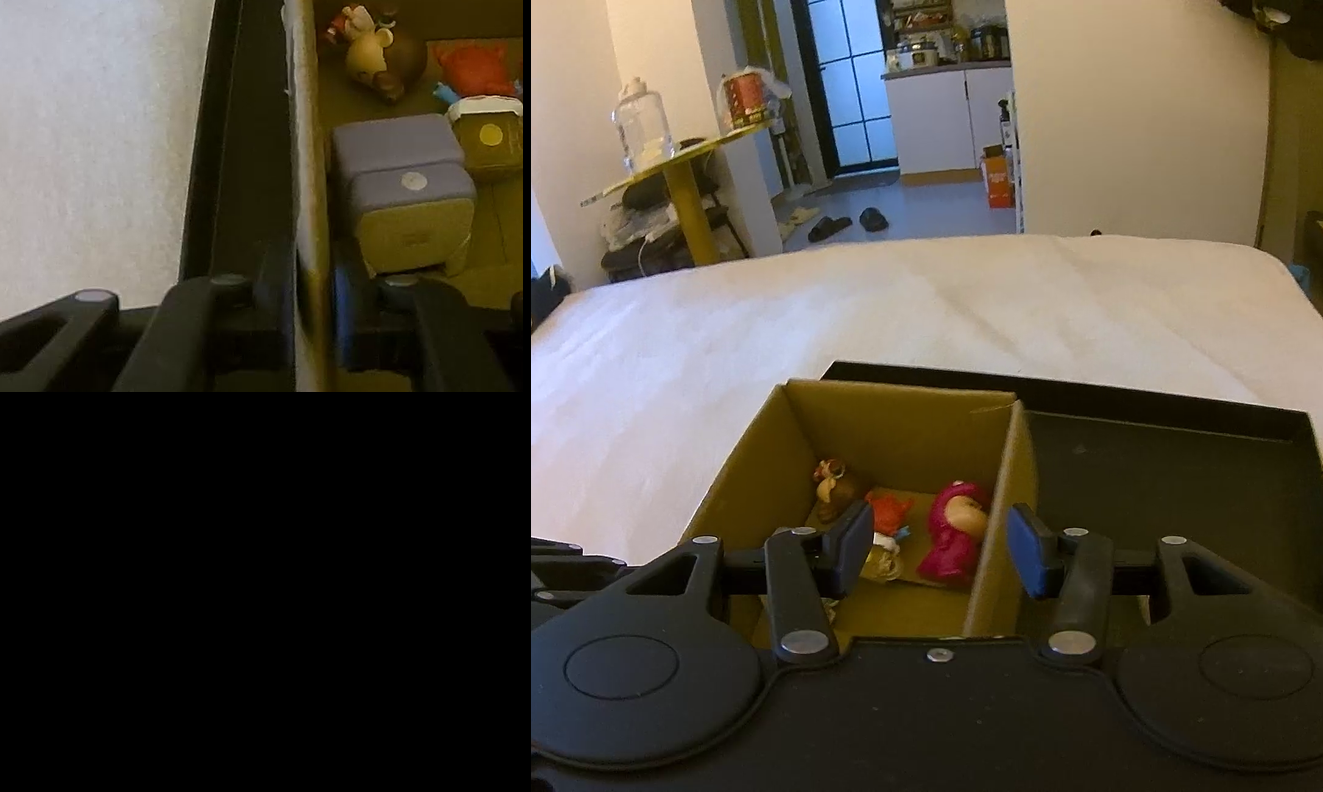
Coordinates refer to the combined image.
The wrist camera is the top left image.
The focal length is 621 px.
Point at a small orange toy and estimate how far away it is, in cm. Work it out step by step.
Position in the image: (477, 66)
Edges: (443, 71), (508, 69)
Size in the image = √((508 − 443)² + (71 − 69)²) = 65 px
Real size ≈ 2.6 cm
Distance = focal length × real size / size in the image = 621 × 2.6 / 65 = 24.8 cm
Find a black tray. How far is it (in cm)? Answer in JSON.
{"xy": [214, 100], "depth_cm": 25.6}
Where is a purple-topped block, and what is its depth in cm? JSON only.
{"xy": [410, 196], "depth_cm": 18.7}
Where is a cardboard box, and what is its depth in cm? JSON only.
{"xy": [302, 83], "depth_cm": 15.6}
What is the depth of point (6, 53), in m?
0.295
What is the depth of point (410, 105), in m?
0.250
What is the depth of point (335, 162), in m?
0.203
